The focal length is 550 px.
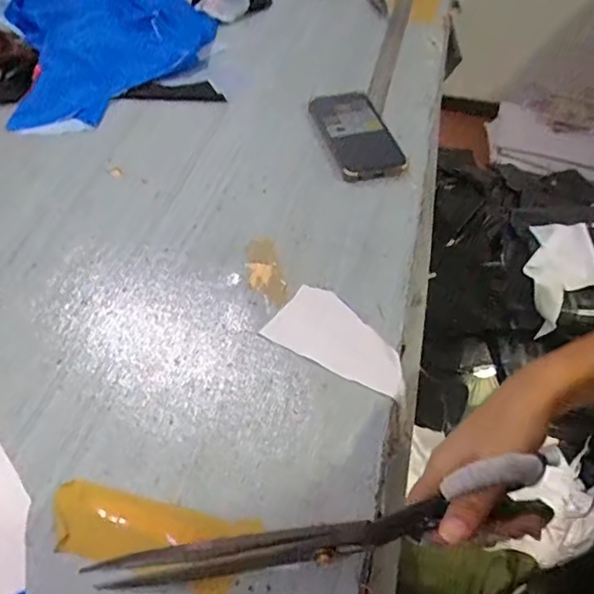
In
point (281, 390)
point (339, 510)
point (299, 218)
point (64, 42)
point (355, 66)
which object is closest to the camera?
point (339, 510)

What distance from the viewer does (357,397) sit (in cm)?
45.5

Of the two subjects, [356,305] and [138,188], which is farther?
[138,188]

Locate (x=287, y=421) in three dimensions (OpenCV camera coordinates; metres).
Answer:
(-0.007, 0.100, 0.436)

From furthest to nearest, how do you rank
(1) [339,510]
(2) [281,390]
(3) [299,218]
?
(3) [299,218] > (2) [281,390] > (1) [339,510]

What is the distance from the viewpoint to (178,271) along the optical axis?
0.54 meters

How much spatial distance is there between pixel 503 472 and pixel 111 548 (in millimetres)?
258

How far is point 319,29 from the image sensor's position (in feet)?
3.28

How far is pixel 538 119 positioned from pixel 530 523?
61.39 inches

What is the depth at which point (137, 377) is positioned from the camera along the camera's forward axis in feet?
1.49

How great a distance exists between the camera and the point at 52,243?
1.770 feet

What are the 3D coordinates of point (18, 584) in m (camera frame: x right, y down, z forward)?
(-0.178, 0.184, 0.345)

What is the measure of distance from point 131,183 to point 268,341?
283mm

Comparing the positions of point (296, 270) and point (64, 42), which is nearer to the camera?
point (296, 270)

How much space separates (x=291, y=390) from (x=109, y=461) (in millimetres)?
151

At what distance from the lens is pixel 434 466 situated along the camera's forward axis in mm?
344

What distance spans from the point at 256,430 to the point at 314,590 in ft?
0.40

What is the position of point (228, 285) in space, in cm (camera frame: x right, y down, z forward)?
(-6.7, -1.1, 53.3)

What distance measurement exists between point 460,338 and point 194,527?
2.423 ft

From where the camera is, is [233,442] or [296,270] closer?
[233,442]

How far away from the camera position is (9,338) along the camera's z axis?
47.1 cm

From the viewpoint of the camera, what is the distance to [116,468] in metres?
0.40

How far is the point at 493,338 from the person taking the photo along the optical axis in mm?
988
